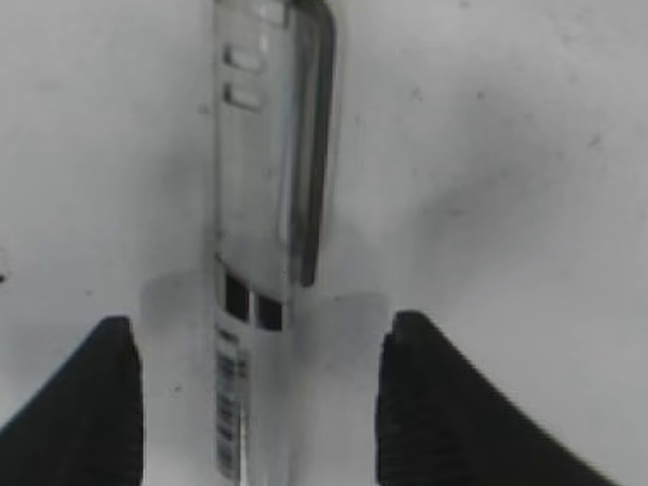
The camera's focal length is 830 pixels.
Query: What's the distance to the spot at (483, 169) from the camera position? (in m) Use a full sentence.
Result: The estimated depth of the spot at (483, 169) from the camera is 0.12 metres.
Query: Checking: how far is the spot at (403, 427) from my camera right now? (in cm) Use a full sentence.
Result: The spot at (403, 427) is at a depth of 11 centimetres.
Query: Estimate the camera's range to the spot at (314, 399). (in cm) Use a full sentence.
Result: Relative to the camera, the spot at (314, 399) sits at a depth of 14 centimetres.
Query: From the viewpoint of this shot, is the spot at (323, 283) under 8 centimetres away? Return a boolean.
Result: False
